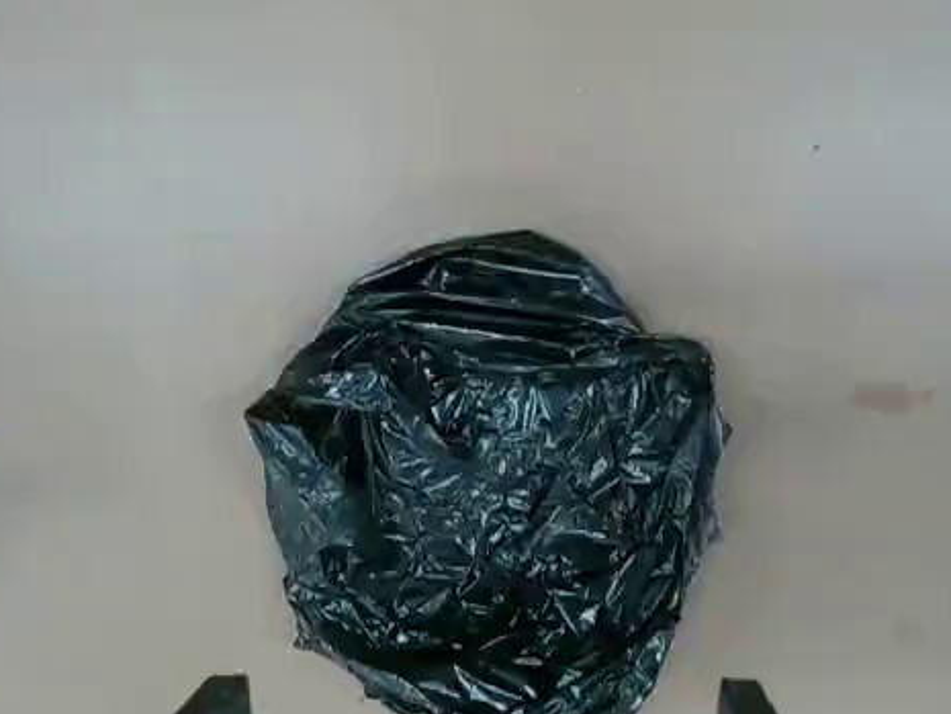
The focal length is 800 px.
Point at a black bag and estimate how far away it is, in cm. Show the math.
Pixel: (489, 453)
Edge pixels: (360, 679), (623, 301)
Size in the image = √((623 − 360)² + (679 − 301)²) = 460 px
True size ≈ 33.4 cm
Distance from the camera = focal length × true size / size in the image = 800 × 33.4 / 460 = 58.1 cm
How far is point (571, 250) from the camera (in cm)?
54.0
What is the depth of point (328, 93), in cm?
52.9
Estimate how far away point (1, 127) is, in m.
0.523
